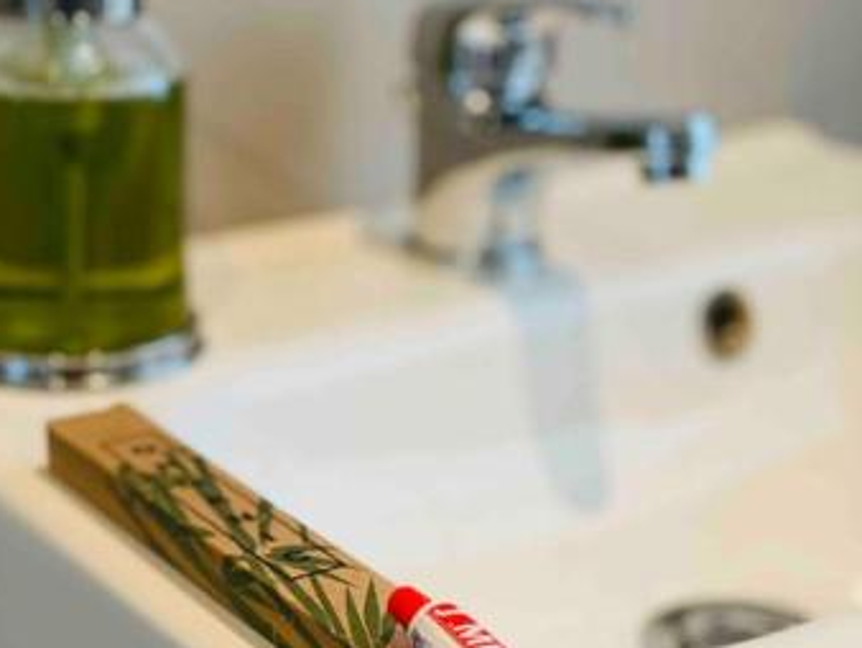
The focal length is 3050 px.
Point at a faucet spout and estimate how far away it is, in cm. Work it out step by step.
Position in the image: (521, 118)
Opposite edges: (419, 98), (712, 154)
Apparent span = √((712 − 419)² + (154 − 98)²) = 298 px
True span ≈ 10.0 cm
Distance = focal length × true span / apparent span = 3050 × 10.0 / 298 = 102.3 cm
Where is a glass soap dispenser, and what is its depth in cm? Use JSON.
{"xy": [70, 136], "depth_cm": 90.6}
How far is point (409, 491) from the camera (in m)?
0.984
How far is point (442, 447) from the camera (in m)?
0.995
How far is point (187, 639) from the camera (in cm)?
78.8
